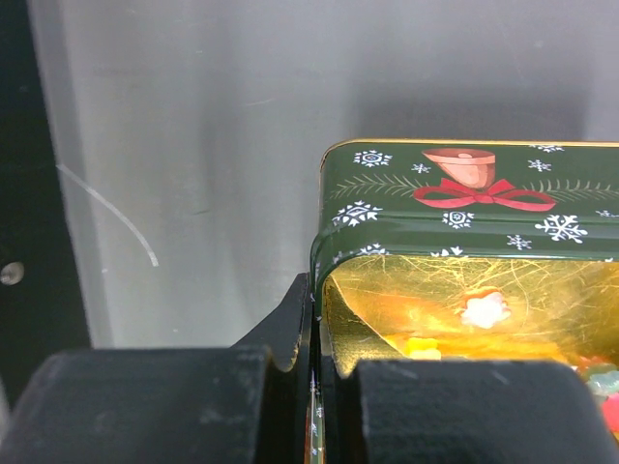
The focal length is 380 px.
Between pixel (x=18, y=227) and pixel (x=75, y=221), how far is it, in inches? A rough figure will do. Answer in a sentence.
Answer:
The segment joining pixel (x=75, y=221) and pixel (x=18, y=227) has a length of 2 inches.
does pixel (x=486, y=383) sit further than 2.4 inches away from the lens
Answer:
No
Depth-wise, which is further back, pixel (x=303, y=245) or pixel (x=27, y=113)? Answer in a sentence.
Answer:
Given pixel (x=303, y=245) and pixel (x=27, y=113), the farther one from the lens is pixel (x=303, y=245).
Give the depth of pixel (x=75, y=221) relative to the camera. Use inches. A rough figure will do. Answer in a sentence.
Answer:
The scene depth at pixel (x=75, y=221) is 8 inches.
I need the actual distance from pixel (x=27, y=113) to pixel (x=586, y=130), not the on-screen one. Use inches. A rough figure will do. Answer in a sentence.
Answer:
As the crow flies, pixel (x=27, y=113) to pixel (x=586, y=130) is 10 inches.
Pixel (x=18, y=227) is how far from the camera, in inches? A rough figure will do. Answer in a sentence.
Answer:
Pixel (x=18, y=227) has a depth from the camera of 5 inches.
